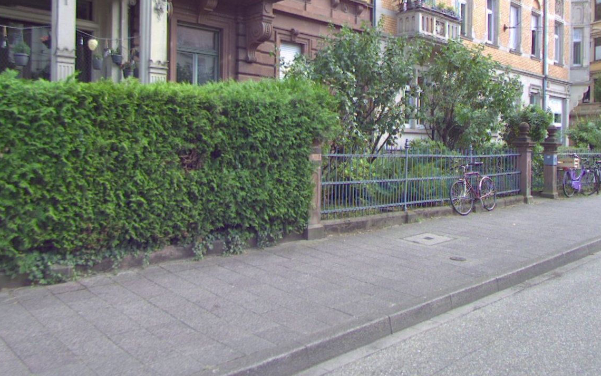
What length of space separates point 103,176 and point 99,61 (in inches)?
266

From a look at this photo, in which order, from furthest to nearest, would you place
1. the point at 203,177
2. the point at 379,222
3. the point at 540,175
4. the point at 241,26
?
the point at 540,175, the point at 241,26, the point at 379,222, the point at 203,177

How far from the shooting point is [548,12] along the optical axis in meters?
27.6

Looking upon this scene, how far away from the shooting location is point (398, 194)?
9.16m

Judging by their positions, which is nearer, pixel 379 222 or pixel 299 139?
pixel 299 139

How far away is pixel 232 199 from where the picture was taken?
256 inches

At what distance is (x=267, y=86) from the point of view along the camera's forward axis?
7.37 metres

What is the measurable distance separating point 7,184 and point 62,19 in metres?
5.05

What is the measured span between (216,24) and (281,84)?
667 cm

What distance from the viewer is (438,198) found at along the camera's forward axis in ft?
33.0

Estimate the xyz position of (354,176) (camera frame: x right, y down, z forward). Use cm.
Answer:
(104, -22, 1014)

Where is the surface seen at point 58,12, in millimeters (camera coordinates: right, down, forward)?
(-4158, -2884, 8721)

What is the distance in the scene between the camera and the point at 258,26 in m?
13.4

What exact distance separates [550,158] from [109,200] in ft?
39.0

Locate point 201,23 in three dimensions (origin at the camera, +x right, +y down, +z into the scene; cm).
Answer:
(-255, -405, 1309)

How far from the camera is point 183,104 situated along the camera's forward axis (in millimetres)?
5947

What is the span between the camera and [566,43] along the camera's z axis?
29.4 m

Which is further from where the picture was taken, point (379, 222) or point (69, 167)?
point (379, 222)

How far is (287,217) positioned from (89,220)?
2.71 metres

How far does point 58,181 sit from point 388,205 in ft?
18.9

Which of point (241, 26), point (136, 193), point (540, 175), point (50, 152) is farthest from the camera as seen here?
point (540, 175)

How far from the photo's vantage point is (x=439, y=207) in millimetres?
9914

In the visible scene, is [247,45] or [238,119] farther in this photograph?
[247,45]
